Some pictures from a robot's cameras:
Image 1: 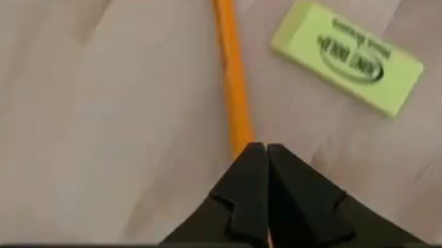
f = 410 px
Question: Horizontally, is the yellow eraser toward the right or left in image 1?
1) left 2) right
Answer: 2

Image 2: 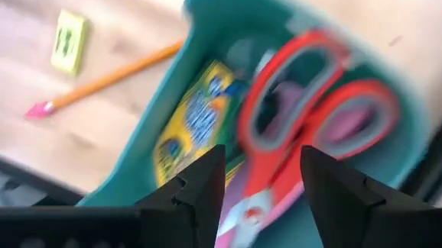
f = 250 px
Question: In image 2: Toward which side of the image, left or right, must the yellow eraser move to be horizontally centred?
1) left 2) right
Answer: 2

